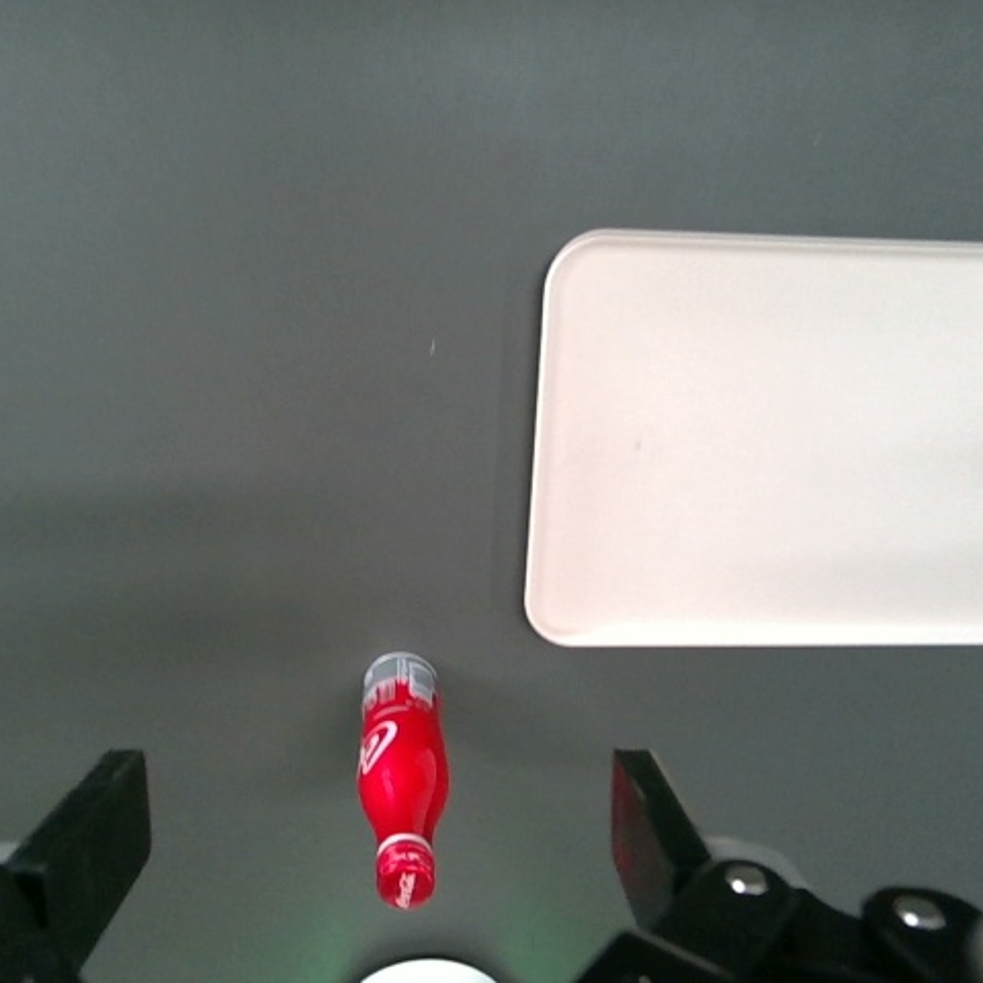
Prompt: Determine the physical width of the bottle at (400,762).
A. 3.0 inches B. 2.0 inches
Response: B

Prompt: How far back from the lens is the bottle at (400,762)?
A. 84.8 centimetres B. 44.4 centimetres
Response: B

